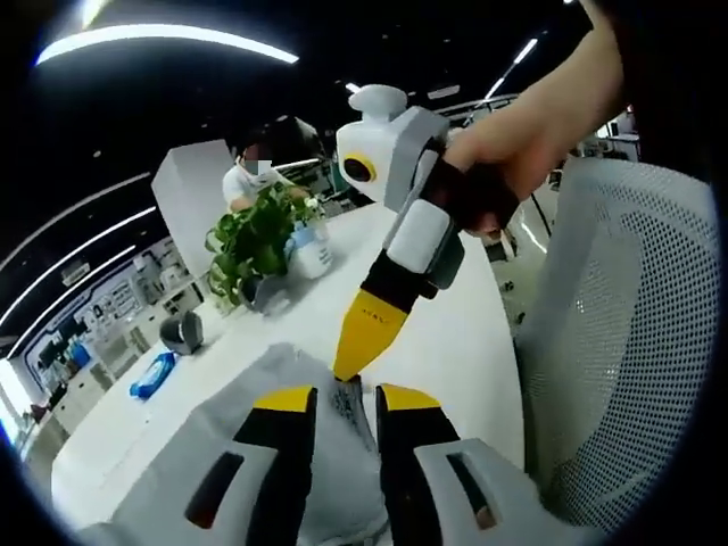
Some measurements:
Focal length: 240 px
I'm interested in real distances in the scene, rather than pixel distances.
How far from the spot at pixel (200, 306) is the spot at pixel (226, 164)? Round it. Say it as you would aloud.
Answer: three hundred twelve centimetres
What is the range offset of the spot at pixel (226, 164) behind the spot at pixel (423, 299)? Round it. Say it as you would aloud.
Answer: two hundred seventy-two centimetres
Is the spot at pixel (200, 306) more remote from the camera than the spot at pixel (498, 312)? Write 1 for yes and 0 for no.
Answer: 1
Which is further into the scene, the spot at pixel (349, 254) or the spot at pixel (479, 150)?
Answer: the spot at pixel (349, 254)
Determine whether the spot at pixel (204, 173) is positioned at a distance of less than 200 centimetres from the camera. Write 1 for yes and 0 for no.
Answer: 0
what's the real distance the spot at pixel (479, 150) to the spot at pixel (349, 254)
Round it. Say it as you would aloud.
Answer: sixty-three centimetres
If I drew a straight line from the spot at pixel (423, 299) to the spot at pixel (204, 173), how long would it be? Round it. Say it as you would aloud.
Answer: three hundred sixty-two centimetres
